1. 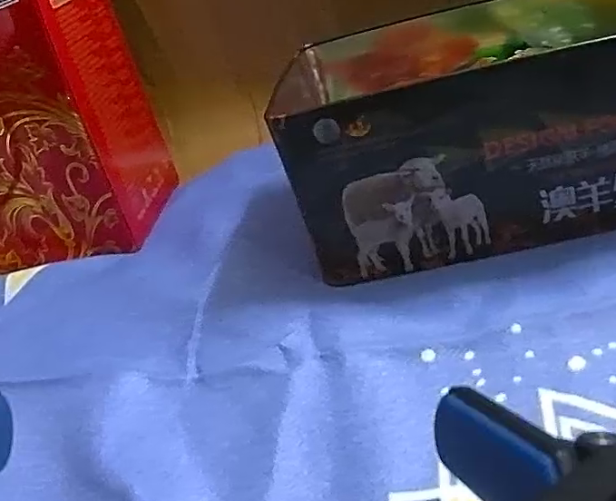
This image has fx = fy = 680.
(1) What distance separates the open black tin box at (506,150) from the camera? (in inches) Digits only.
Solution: 10.4
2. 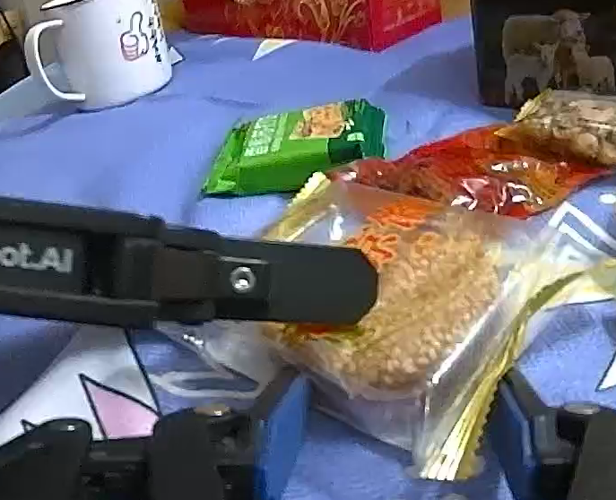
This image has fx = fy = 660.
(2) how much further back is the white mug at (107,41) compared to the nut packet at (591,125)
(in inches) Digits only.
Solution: 8.0
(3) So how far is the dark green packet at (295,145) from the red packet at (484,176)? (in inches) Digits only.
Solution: 3.3
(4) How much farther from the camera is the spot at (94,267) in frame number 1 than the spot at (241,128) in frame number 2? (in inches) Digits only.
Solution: 2.3
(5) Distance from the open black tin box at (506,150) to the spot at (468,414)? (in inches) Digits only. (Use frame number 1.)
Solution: 6.5
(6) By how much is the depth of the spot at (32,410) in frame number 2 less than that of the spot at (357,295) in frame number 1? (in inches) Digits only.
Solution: 3.8
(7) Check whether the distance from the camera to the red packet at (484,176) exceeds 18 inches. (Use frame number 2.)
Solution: no
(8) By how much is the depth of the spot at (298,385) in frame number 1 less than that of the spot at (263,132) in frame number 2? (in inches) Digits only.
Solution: 2.1
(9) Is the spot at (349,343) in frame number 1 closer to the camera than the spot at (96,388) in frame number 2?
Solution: no
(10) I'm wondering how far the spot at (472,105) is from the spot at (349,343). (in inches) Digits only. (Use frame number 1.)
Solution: 4.1
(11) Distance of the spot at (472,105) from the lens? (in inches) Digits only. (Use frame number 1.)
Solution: 10.1
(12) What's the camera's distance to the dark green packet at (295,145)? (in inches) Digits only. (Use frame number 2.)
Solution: 11.3
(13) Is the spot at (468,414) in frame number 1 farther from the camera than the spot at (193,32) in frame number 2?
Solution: no
